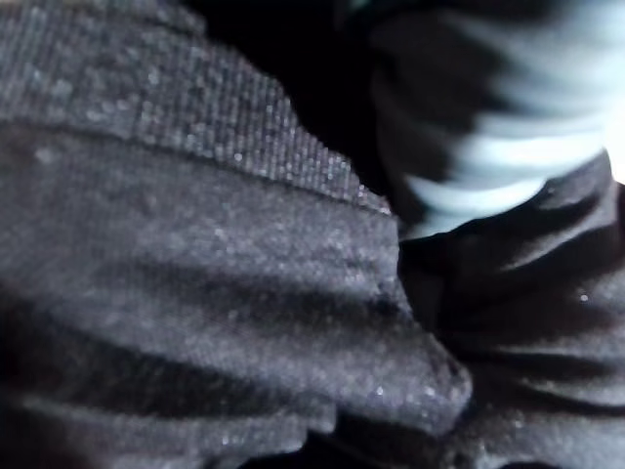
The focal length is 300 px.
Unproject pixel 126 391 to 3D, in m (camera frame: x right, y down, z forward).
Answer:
(-0.038, 0.028, 0.061)

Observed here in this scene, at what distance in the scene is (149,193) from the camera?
0.069 m

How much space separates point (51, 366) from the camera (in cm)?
6.9

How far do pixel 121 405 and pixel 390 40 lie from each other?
8.6 centimetres

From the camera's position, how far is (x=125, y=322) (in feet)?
0.211

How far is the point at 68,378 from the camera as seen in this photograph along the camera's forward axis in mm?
67

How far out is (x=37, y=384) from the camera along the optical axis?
0.067 metres

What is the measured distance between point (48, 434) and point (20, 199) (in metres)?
0.050

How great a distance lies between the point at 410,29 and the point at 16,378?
4.36 inches

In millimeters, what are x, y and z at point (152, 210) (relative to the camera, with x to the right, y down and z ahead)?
(-38, -10, 70)

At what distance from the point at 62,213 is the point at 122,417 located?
0.061 meters

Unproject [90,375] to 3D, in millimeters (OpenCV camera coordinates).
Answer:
(-48, 26, 64)

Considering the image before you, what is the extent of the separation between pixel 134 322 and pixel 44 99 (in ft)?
0.181

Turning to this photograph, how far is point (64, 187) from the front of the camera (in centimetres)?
7.9

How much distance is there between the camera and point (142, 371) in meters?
0.062

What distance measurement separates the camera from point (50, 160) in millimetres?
64

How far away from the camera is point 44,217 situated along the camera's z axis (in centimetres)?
8.0
